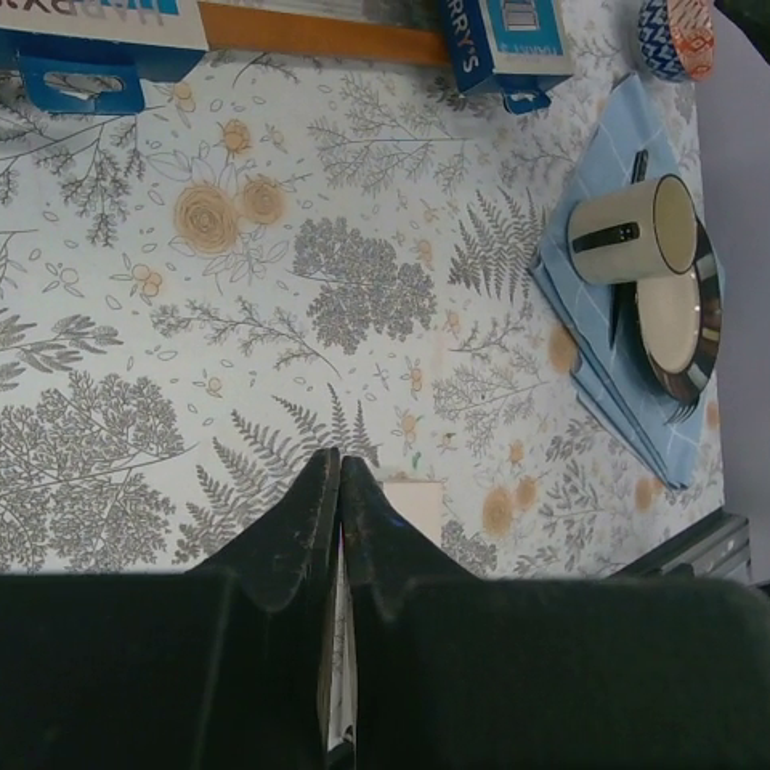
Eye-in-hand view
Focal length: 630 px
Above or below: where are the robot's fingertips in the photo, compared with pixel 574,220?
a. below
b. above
a. below
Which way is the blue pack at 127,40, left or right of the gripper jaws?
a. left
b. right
a. left
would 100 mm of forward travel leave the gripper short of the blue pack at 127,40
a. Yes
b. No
a. Yes
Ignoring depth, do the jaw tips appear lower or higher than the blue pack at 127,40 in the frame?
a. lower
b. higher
a. lower
